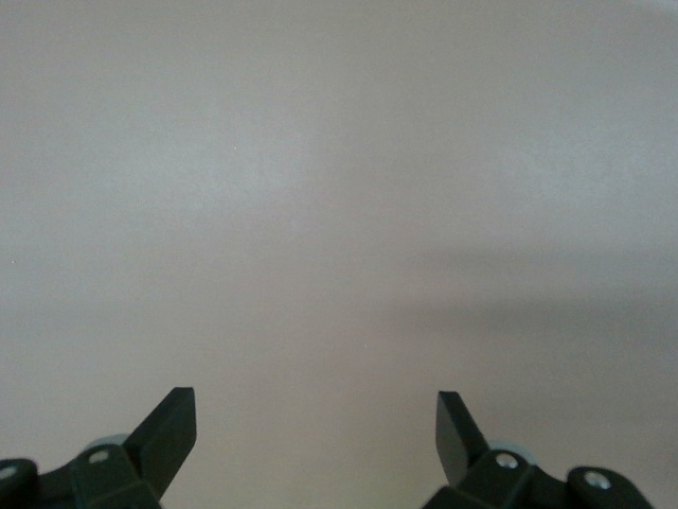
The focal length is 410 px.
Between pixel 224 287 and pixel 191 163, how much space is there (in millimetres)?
187

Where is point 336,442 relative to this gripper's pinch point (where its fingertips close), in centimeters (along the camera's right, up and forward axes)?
(0.1, -22.2, 46.9)

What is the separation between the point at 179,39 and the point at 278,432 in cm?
59.6

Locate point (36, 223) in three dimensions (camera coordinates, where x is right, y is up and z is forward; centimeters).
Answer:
(-45.9, 5.4, 61.1)

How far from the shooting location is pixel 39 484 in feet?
0.327

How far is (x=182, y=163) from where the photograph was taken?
0.595 m

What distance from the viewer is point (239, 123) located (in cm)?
58.6

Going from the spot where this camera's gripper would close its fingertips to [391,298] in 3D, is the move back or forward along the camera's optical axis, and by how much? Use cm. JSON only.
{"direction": "forward", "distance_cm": 44.3}

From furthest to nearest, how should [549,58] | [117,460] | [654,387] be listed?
[654,387]
[549,58]
[117,460]

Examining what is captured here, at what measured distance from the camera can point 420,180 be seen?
0.588m

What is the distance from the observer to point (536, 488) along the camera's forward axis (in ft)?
0.329

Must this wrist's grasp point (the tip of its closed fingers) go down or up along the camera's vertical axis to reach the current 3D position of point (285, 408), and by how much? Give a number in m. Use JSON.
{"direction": "down", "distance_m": 0.168}

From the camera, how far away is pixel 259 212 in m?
0.599

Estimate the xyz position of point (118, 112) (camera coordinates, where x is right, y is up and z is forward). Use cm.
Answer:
(-32.5, 21.1, 59.0)

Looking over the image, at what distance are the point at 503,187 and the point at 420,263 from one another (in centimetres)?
16.1

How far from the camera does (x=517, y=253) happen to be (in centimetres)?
59.4

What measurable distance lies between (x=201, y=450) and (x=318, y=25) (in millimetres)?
657

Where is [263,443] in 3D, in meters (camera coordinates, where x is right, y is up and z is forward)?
(-0.123, -0.288, 0.638)

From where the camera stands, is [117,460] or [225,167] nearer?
[117,460]

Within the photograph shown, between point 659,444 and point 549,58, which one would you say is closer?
point 549,58

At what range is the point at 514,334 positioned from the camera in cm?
60.7

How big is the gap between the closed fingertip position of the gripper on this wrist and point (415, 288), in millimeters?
456

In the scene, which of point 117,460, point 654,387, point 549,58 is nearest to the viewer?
point 117,460

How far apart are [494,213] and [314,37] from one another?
0.356m

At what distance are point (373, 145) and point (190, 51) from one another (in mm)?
292

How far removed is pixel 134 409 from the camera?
2.092 feet

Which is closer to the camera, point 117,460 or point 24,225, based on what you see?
point 117,460
